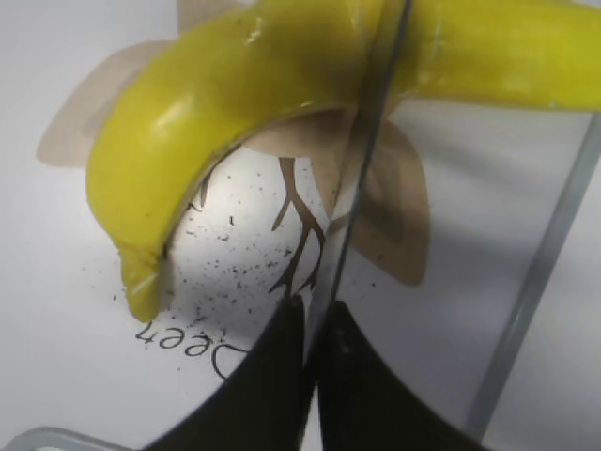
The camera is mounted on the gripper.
<question>Which one is closer up, the spot at (393, 210) or the plastic banana seen at (234, 104)?</question>
<answer>The plastic banana seen at (234, 104)</answer>
<question>Check: the spot at (301, 20) nearer than 8 centimetres to camera?</question>
<answer>Nope</answer>
<question>For the spot at (555, 358) and the spot at (244, 60), which is farther from the camera?</question>
<answer>The spot at (555, 358)</answer>
<question>Quick one: depth of the spot at (390, 319)? Spell it out.</question>
<answer>Seventeen centimetres</answer>
<question>please estimate depth for the spot at (34, 243)
Spell it out.</question>
<answer>Fifteen centimetres</answer>
<question>5.3 centimetres — is the spot at (363, 92) closer than that to the camera?</question>
<answer>Nope</answer>
